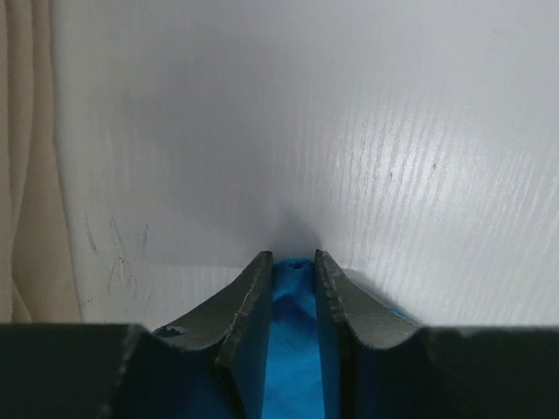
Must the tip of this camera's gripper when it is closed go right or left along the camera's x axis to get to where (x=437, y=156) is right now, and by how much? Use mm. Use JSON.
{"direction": "right", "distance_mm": 54}

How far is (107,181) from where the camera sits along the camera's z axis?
0.485 ft

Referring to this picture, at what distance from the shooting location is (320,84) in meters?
0.134

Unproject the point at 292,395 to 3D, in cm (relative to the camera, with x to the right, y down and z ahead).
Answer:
(0.6, 8.6, 17.3)

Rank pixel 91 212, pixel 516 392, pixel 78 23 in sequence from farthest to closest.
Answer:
1. pixel 91 212
2. pixel 78 23
3. pixel 516 392

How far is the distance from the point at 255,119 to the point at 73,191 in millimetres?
75

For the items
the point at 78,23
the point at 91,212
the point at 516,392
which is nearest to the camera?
the point at 516,392

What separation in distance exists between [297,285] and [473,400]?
0.123 meters

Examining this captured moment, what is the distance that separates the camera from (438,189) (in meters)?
0.146

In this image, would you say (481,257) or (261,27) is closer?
(261,27)

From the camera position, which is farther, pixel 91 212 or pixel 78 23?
pixel 91 212

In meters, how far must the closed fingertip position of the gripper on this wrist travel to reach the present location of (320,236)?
0.014

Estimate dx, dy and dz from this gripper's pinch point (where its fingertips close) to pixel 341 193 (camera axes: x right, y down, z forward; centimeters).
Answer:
(1.8, -2.6, -0.2)

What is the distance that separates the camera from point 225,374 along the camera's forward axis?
2.51 inches

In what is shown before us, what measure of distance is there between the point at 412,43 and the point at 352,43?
0.021m

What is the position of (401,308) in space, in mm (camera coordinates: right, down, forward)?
(54, 44, 164)

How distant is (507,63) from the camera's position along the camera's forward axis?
0.129 m

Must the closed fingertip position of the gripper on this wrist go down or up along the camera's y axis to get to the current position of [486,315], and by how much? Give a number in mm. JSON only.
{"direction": "down", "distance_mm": 28}

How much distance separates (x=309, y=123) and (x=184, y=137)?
0.047 meters

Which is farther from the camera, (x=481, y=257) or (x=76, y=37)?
(x=481, y=257)

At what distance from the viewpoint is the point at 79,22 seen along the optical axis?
128 millimetres

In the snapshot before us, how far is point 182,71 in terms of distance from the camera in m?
0.134

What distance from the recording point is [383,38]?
0.420 feet

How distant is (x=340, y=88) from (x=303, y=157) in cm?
2.8

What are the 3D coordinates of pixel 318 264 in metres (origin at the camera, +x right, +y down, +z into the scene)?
(0.014, 0.019, 0.132)

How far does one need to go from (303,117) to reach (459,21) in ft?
0.204

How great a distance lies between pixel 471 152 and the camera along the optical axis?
140 mm
